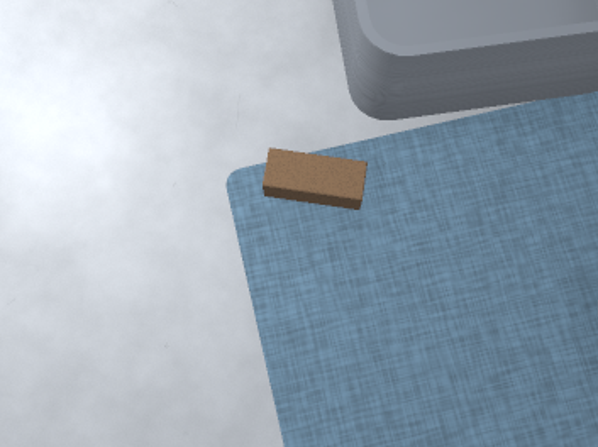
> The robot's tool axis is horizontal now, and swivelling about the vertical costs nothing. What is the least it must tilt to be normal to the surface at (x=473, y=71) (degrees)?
~0 degrees
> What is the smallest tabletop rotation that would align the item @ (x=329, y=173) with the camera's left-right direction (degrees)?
~9 degrees
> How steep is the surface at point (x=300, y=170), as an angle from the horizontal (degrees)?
~0 degrees
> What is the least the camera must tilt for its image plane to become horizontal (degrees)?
~15 degrees
